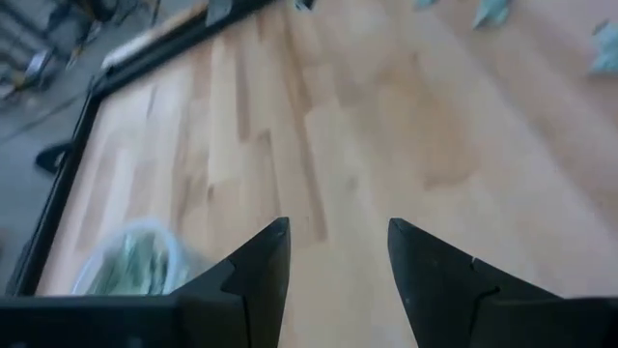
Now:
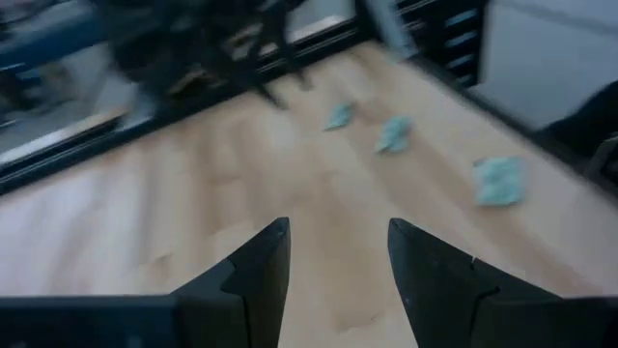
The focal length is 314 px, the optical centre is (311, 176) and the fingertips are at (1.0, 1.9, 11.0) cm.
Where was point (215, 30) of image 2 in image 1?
out of view
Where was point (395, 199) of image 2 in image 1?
[493, 77]
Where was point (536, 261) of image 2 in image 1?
out of view
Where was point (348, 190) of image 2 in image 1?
[440, 69]
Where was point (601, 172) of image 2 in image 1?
out of view
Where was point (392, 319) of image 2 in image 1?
[481, 183]
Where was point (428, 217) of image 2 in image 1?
[528, 95]
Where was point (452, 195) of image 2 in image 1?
[560, 67]
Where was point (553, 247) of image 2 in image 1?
out of view
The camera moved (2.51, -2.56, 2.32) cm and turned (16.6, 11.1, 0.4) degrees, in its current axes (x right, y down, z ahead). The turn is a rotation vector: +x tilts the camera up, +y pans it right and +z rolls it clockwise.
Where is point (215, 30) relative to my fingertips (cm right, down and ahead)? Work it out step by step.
In image 1: out of view, so can't triangulate
Depth: about 26.5 cm
Right of the camera: about -8.2 cm
Down from the camera: about -12.5 cm
Offset = (right, down, depth) - fingertips = (-8.2, -12.5, 26.5) - (1.0, 1.9, 11.0) = (-9.2, -14.4, 15.5) cm
Between the fingers? no
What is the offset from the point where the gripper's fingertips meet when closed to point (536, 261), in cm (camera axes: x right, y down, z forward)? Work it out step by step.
In image 1: out of view, so can't triangulate
Depth: about 21.7 cm
Right of the camera: about 15.8 cm
Down from the camera: about 5.9 cm
Offset = (right, down, depth) - fingertips = (15.8, 5.9, 21.7) - (1.0, 1.9, 11.0) = (14.8, 4.0, 10.7) cm
Between the fingers? no
